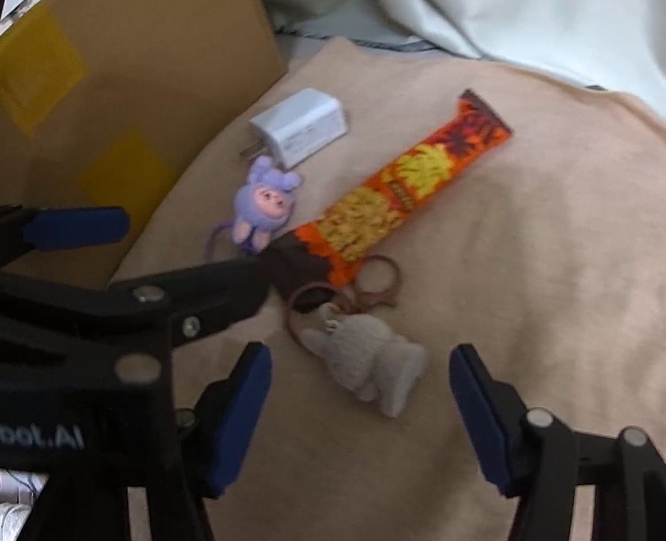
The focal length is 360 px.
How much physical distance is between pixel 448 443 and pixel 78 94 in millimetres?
227

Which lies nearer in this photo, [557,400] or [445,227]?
[557,400]

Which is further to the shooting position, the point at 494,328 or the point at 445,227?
the point at 445,227

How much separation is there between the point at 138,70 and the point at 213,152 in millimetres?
75

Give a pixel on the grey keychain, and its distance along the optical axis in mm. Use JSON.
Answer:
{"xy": [366, 360], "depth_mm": 119}

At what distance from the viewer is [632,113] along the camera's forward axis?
0.139 metres

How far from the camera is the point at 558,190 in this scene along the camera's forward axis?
14.0 cm

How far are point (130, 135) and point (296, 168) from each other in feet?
0.331

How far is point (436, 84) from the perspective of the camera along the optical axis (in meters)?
0.197

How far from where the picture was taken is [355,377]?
0.119 metres

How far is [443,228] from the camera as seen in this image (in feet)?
0.485

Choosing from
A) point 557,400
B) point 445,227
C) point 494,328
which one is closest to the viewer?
point 557,400

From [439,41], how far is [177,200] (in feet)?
0.695

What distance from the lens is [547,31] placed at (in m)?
0.168

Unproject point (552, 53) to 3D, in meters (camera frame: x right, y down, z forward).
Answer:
(0.147, -0.148, 0.175)

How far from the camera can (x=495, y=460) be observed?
0.068m

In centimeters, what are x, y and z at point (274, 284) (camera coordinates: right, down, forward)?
(-2.5, 0.6, 14.9)

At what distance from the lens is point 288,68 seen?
25.2cm
